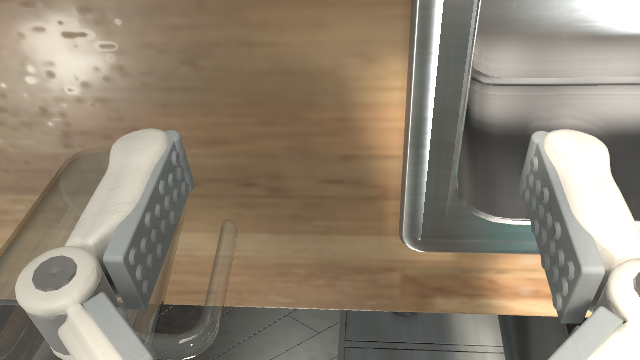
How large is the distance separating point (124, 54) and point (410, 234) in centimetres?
25.1

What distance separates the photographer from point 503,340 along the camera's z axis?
1.13 meters

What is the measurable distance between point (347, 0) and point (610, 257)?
0.897ft

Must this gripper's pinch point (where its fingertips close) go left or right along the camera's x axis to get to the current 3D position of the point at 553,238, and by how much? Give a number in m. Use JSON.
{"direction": "right", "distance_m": 0.034}

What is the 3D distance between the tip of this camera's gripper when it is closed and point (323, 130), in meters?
0.28

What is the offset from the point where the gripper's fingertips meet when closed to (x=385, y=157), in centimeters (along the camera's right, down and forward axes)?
(4.0, -1.2, 29.6)

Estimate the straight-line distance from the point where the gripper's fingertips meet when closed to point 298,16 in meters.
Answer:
0.24

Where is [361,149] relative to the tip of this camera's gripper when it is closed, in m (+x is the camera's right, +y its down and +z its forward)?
(0.023, -0.017, 0.292)

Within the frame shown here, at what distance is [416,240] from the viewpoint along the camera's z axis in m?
0.47

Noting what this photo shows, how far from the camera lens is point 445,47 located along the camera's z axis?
34.9cm

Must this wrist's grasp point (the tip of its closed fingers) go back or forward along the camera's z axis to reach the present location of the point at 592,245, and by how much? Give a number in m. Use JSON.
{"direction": "back", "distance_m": 0.029}

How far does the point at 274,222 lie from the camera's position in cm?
47.2

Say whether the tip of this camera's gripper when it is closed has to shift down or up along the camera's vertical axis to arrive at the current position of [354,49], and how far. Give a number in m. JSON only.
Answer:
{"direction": "up", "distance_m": 0.076}

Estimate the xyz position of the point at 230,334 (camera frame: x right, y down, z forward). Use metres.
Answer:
(-0.357, 0.616, 2.309)

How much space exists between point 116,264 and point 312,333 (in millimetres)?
2242

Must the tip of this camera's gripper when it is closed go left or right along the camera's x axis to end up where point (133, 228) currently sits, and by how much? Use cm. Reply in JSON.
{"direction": "left", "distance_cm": 3.8}

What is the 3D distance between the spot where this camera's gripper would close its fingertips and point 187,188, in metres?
0.04

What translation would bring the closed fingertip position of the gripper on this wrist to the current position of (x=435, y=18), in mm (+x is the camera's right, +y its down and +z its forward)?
(60, -89, 216)

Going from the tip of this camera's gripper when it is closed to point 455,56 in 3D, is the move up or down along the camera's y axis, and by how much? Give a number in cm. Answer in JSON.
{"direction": "up", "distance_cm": 7.1}

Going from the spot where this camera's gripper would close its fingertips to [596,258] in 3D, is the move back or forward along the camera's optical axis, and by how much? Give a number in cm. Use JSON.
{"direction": "back", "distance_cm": 3.1}
